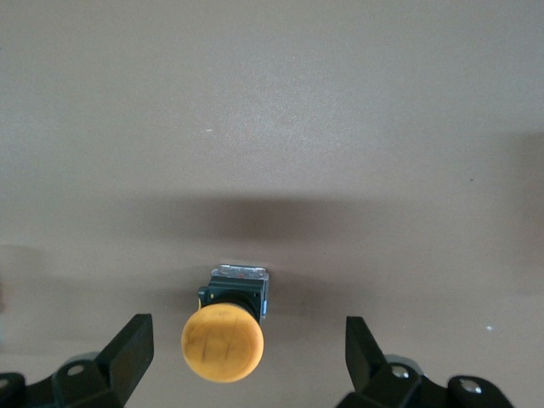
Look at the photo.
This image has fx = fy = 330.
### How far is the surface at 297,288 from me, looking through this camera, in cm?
22.5

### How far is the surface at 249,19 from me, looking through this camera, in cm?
20.7

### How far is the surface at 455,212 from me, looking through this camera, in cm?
21.9

